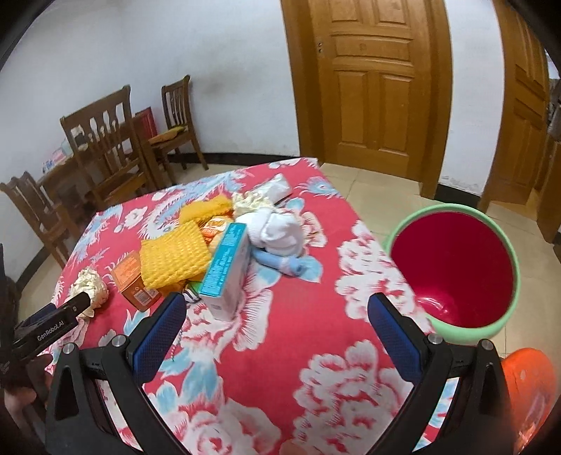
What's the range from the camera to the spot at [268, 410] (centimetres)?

It's 12.7 cm away.

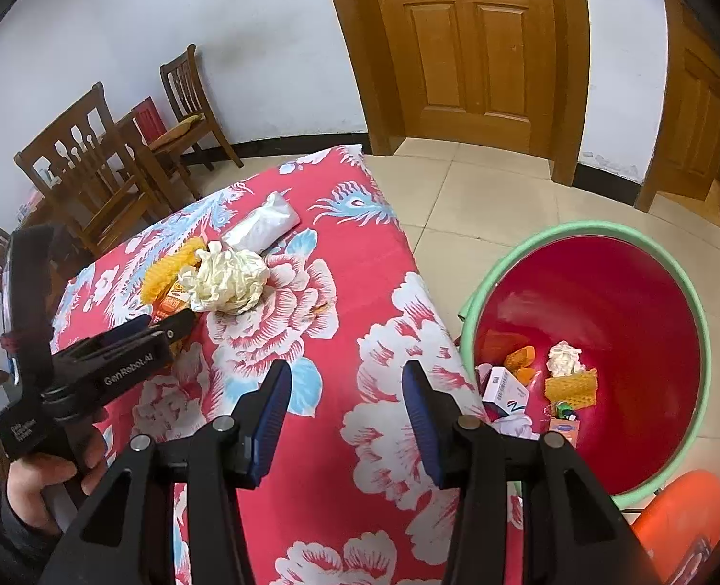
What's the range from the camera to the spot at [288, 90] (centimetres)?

It's 123.9 cm away.

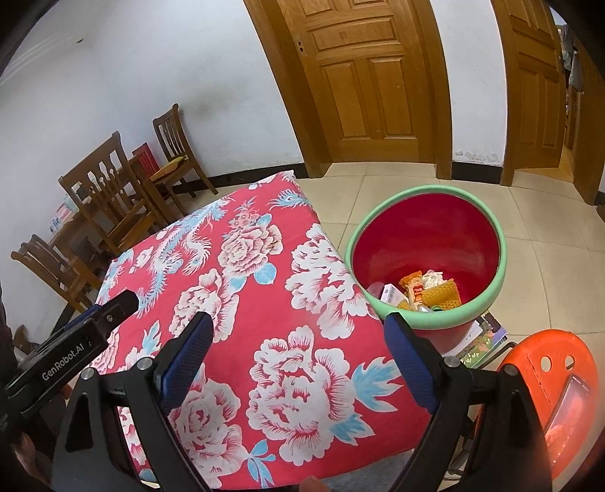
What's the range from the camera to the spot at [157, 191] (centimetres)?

It's 133.2 cm away.

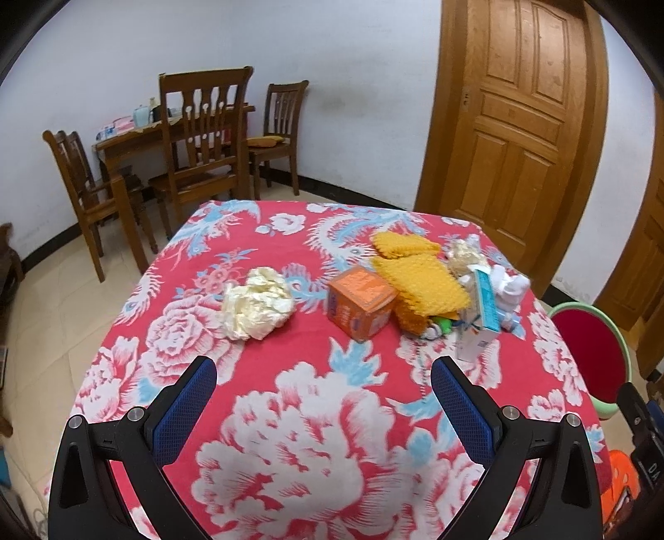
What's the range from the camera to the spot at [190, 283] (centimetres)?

It's 27.7 cm away.

